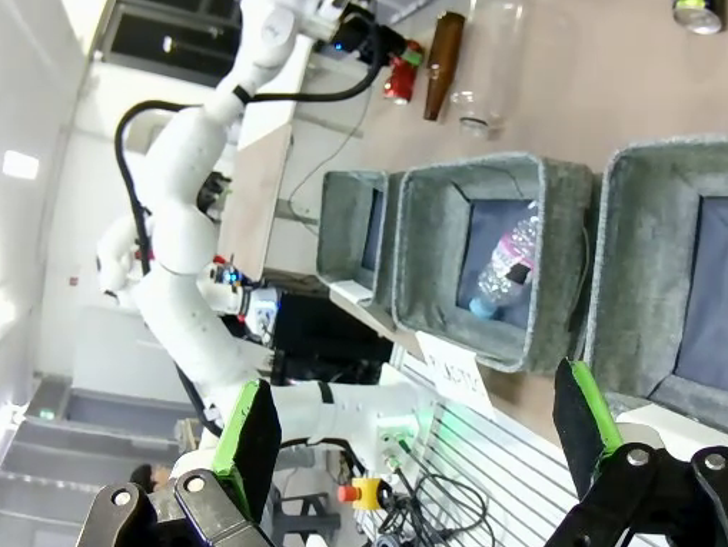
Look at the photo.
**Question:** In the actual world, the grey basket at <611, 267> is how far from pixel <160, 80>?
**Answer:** 5.60 m

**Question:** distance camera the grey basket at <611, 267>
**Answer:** 0.41 m

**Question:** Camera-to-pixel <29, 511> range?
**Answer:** 3.42 m

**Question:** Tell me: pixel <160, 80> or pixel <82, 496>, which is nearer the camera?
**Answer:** pixel <82, 496>

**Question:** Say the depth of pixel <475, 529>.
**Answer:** 0.81 m

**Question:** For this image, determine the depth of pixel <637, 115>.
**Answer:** 0.49 m

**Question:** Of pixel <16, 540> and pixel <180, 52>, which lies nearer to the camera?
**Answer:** pixel <16, 540>

